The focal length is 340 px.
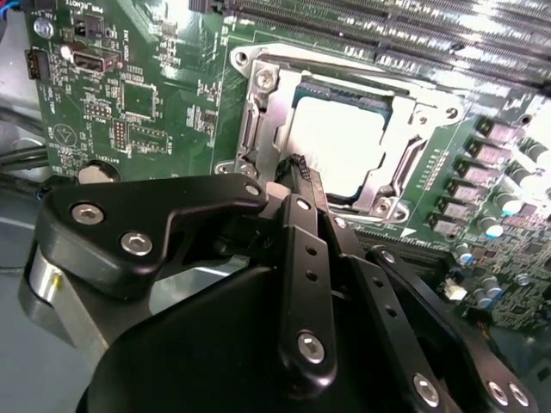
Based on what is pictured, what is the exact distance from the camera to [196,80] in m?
0.15

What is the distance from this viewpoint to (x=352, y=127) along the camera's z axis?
15.0 cm

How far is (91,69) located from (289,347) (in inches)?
5.61

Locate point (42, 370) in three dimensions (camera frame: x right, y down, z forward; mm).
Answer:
(-97, 70, 141)

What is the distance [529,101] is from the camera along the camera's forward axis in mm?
143

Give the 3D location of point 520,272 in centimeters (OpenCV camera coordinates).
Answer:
(14.0, 3.9, 19.2)

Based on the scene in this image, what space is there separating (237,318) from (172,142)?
0.400 feet

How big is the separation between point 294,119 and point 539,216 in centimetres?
13.5

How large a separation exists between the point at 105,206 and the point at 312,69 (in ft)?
0.34

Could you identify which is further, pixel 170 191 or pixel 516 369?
pixel 516 369

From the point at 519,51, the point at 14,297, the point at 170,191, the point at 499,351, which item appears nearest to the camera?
the point at 170,191

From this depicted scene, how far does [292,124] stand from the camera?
153 millimetres

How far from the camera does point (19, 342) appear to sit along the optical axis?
14.8 cm

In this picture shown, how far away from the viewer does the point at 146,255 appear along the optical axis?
7.2 centimetres

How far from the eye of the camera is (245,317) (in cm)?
7.4

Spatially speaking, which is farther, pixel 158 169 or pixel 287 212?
pixel 158 169

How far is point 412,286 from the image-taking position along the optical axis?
11.1 centimetres
